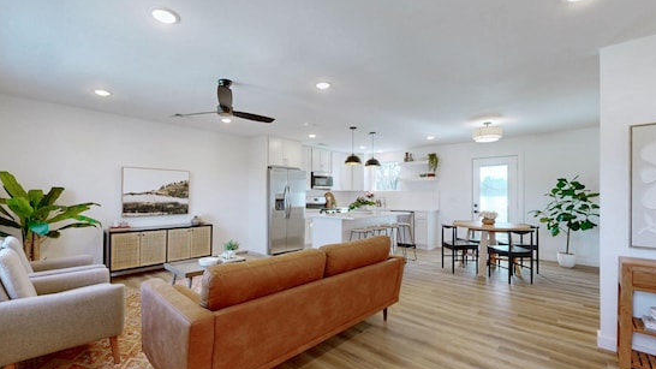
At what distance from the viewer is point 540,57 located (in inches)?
114

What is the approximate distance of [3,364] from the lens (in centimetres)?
171

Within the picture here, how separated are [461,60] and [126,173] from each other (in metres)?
4.91

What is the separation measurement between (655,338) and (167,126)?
21.1 ft

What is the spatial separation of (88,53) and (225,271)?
7.94 ft

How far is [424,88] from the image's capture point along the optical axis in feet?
11.8

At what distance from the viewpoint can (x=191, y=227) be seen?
5129 mm

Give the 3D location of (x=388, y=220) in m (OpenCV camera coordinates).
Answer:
(1.25, 0.77, 6.49)

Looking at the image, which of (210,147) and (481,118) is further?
(210,147)

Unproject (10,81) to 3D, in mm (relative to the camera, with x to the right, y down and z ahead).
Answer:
(-3607, -1169, 3211)

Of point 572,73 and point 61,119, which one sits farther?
point 61,119

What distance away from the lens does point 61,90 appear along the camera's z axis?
11.5ft

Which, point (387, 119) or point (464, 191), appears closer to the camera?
point (387, 119)

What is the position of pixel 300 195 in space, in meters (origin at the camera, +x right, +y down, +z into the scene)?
(-0.64, 0.26, 6.85)

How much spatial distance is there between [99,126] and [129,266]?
7.17 ft

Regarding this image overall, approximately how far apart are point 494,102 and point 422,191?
396 centimetres

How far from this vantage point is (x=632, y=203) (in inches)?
102

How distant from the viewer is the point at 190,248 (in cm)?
509

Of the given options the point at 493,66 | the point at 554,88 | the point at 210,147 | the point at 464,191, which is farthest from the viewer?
the point at 464,191

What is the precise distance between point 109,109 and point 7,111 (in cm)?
113

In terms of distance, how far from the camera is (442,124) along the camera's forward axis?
5.37m

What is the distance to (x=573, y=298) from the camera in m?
4.02

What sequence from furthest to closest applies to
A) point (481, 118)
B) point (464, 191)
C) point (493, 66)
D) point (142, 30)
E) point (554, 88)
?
point (464, 191)
point (481, 118)
point (554, 88)
point (493, 66)
point (142, 30)
